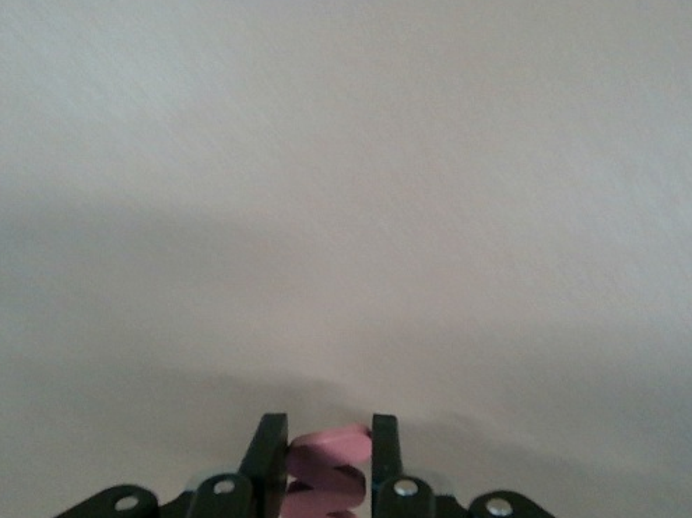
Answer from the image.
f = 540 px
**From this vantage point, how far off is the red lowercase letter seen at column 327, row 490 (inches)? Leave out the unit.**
6.1

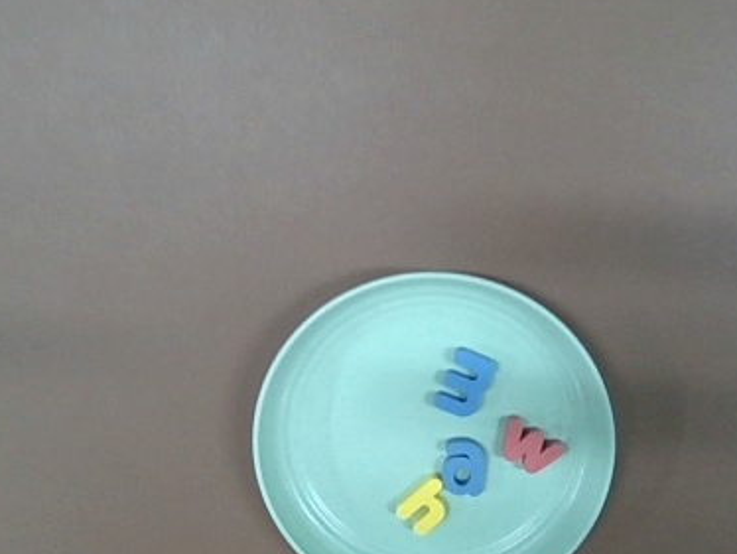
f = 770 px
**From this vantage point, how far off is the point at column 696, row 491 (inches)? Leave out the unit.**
17.0

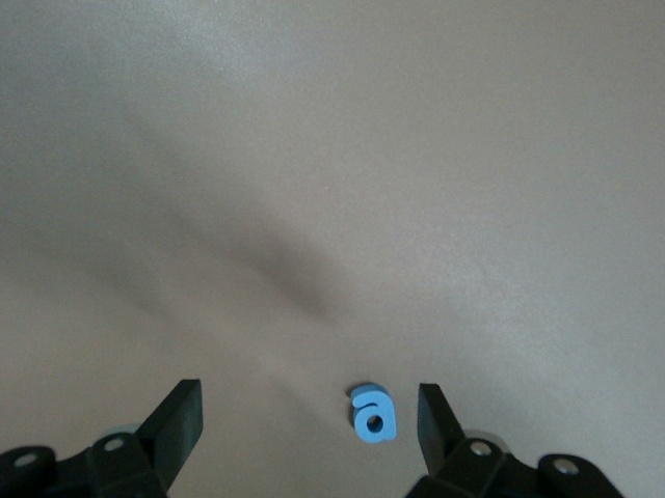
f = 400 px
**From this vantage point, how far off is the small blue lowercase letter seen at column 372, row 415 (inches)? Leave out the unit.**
9.0

